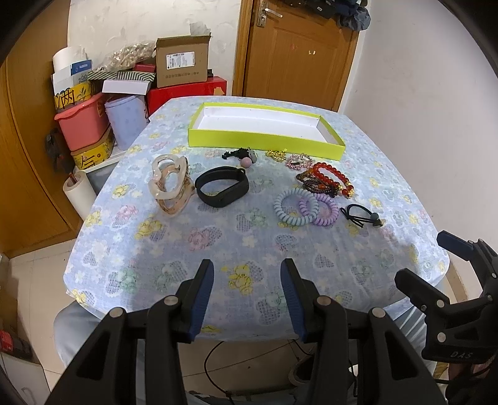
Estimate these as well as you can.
Which half of the photo, right or left, would you crop off to keep the paper roll at [82, 196]?
[1] left
[2] right
2
In a camera coordinate system whose z axis points into the scene, would the paper roll at [82, 196] sit at a higher z than the black wristband at [227, 196]?
[1] yes
[2] no
1
If the paper roll at [82, 196] were pushed sideways toward the image's nearest edge, would it go left or right?
[1] left
[2] right
1
